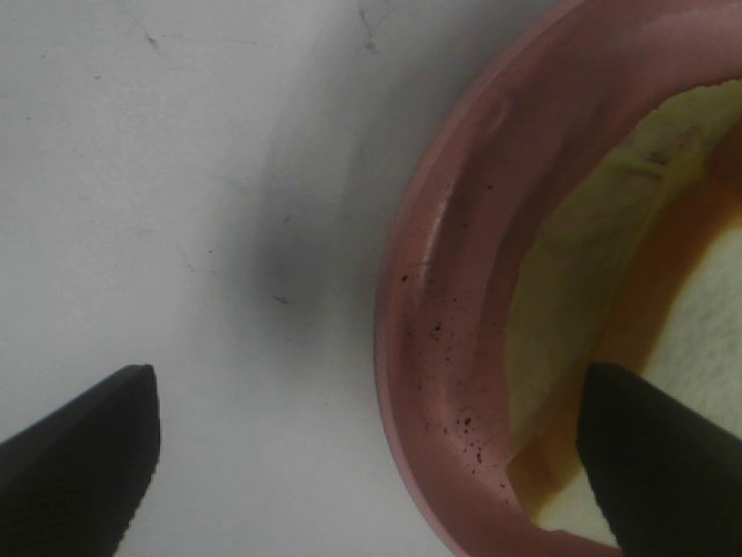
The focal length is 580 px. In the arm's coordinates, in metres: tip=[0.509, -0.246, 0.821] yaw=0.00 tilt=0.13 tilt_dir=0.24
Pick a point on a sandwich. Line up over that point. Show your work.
Sandwich: at (663, 304)
Where the gripper would land: (341, 287)
Offset right in the image ≈ 0.073 m
Offset up in the image ≈ 0.013 m (as if seen from straight overhead; perspective puts the point's pixel below the landing spot)
Image right, in the arm's axes = (cos(yaw), sin(yaw)) = (cos(0.00), sin(0.00)) = (1.000, 0.000)
Image up, in the arm's axes = (-sin(yaw), cos(yaw)) = (0.000, 1.000)
Move = offset right · image right + offset up · image up = 0.073 · (1.000, 0.000) + 0.013 · (0.000, 1.000) = (0.073, 0.013) m
Goal = tip + move = (0.509, -0.246) + (0.073, 0.013) = (0.582, -0.233) m
Distance to move = √(0.073² + 0.013²) = 0.074 m
Lined up to begin with (within 0.02 m)? 0.074 ≥ 0.02, so no
